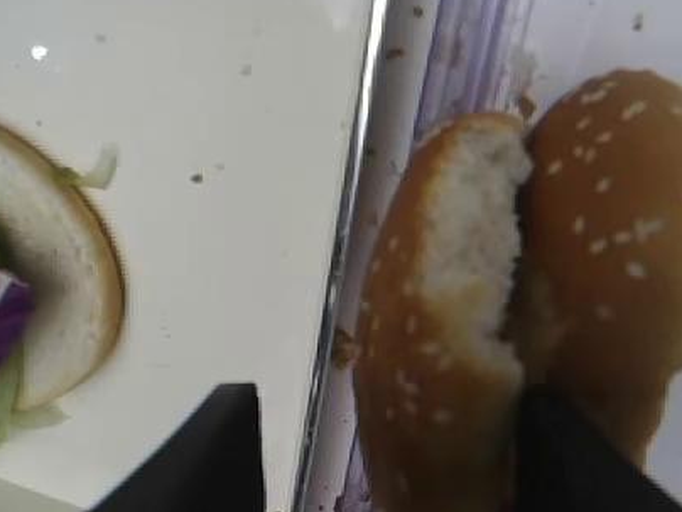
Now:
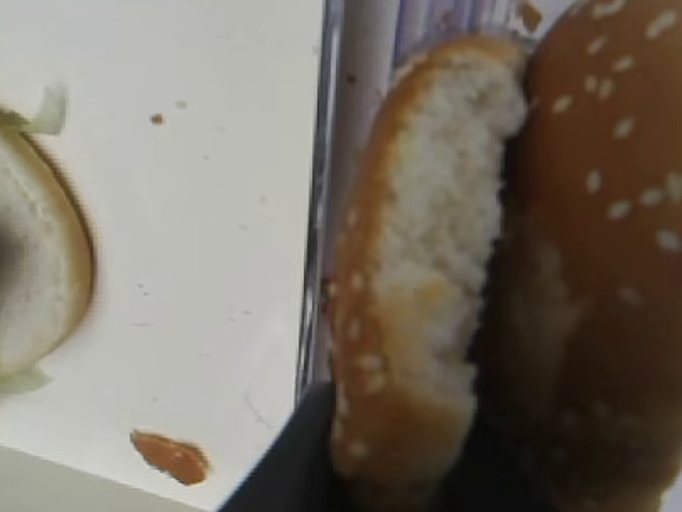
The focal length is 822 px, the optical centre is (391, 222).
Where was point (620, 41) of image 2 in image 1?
[602, 121]
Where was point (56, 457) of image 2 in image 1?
[61, 496]
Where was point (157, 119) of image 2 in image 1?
[197, 178]
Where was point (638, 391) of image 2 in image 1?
[611, 393]
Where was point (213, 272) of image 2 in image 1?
[233, 319]
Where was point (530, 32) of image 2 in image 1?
[526, 119]
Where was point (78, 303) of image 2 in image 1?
[106, 342]
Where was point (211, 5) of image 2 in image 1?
[256, 83]
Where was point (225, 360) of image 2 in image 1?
hidden
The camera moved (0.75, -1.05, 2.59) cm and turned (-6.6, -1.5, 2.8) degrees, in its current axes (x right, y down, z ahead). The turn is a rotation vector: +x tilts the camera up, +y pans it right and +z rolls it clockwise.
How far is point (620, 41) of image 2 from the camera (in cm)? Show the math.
Match in image 1: (602, 121)
Lens distortion: small
With the camera's turn undone = (602, 121) rotated by (6.6, 1.5, -2.8) degrees = (622, 11)
Disparity in y = 11 - 41 = -30 px
Pixels from centre = 11 - 222 = -211 px
Depth = (focal length * move down - pixels from centre * move ahead) / disparity = (822 * (-1.05) - (-211) * 2.59) / (-30) = (-863.1 - (-546.49)) / (-30) = -316.61 / (-30) = 10.6 cm
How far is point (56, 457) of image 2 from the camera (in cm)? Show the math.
Match in image 1: (61, 496)
Lens distortion: small
With the camera's turn undone = (61, 496) rotated by (6.6, 1.5, -2.8) degrees = (107, 407)
Disparity in x = 107 - 56 = 51 px
Pixels from centre = 107 - 391 = -284 px
Depth = (focal length * move right - pixels from centre * move ahead) / disparity = (822 * 0.75 - (-284) * 2.59) / 51 = (616.5 - (-735.56)) / 51 = 1352.06 / 51 = 26.5 cm
